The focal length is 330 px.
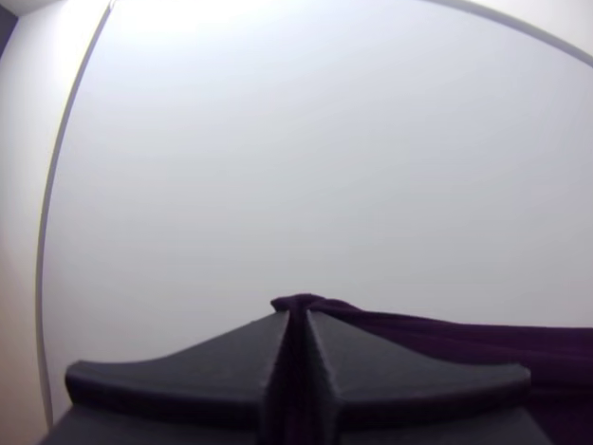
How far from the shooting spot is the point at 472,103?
472 millimetres

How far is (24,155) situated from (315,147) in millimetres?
655

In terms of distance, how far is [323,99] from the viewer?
50.4cm

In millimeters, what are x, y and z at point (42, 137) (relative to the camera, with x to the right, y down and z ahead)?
(-561, -194, 545)

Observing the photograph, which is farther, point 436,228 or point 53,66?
point 53,66

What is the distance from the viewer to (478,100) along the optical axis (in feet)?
1.548

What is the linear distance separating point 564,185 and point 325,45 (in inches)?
19.58

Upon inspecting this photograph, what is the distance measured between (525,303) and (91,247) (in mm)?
766

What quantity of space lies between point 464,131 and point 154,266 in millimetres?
555

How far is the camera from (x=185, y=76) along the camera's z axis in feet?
1.742

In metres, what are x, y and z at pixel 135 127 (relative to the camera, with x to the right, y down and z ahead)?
(-0.294, -0.175, 0.530)

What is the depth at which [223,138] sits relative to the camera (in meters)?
0.512

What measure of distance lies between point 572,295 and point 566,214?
14.6 centimetres

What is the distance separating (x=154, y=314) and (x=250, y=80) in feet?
1.401

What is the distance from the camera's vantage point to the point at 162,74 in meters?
0.536

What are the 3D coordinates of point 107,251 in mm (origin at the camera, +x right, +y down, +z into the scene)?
(-338, 50, 516)

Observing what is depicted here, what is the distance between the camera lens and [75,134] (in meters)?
0.542

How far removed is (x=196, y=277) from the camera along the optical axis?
0.492 metres

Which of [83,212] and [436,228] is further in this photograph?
[83,212]

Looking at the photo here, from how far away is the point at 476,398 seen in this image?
3.8 cm

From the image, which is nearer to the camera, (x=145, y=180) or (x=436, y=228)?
(x=436, y=228)
